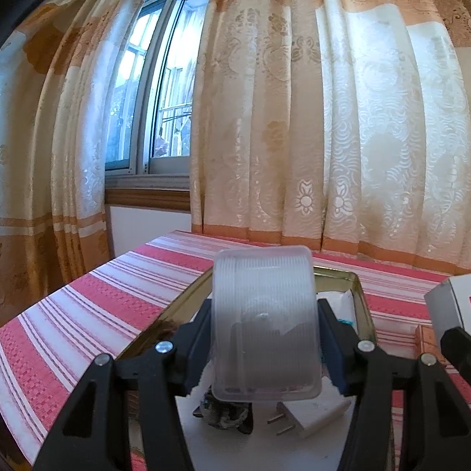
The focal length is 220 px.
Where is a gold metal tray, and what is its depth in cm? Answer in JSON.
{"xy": [187, 303], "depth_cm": 23.0}
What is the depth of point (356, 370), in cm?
6.9
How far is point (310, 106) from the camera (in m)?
0.40
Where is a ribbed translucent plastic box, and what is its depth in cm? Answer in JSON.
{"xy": [264, 321], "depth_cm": 9.9}
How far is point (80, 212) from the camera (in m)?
0.55
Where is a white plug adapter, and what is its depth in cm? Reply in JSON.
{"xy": [308, 416], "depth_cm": 12.3}
